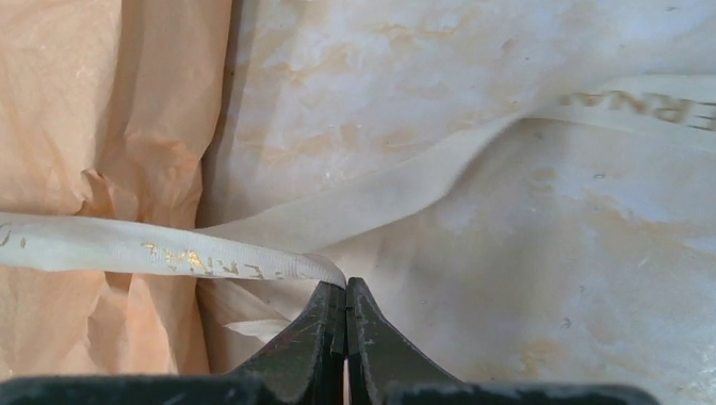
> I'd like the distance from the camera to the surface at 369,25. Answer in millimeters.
Looks like 178 millimeters.
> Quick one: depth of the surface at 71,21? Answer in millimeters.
Roughly 155 millimeters from the viewpoint.
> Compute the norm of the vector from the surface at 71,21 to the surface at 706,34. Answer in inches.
That's roughly 7.7 inches.
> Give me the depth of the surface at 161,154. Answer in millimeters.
I'd estimate 184 millimeters.
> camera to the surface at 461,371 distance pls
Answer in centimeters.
Roughly 15.9 centimeters from the viewpoint.
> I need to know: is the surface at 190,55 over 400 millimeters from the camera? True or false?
false
